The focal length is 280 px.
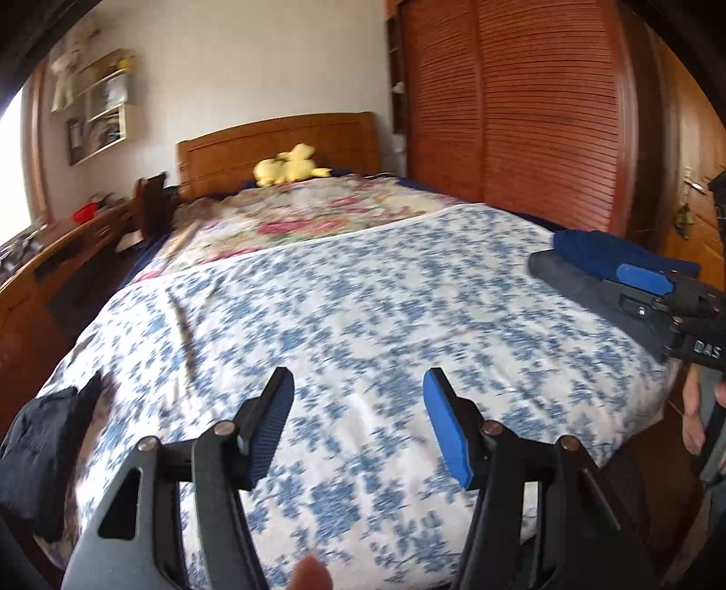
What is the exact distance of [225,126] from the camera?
5.084 feet

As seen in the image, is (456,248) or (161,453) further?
(456,248)

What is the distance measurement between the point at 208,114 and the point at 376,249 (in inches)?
70.31

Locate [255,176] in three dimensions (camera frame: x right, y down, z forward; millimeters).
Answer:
(-719, -856, 1688)

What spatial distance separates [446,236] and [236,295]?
0.626m

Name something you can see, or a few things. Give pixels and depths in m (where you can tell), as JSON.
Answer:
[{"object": "bed", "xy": [363, 318], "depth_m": 0.519}, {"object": "dark garment", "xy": [43, 447]}]

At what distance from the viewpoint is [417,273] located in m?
0.650

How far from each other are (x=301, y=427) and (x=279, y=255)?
0.585 metres

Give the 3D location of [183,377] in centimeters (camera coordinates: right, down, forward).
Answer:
(-29.9, 13.0, 39.2)

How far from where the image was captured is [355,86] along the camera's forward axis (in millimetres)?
1686

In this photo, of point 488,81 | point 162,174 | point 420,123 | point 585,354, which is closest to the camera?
point 585,354

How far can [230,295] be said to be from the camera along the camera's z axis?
0.621m

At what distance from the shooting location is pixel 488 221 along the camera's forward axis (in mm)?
831

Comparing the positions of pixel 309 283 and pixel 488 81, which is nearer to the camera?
pixel 309 283

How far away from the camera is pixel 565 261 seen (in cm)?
47.4

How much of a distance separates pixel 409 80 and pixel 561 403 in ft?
6.359

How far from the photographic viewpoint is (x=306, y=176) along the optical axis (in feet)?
5.381

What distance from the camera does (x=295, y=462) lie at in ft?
0.882
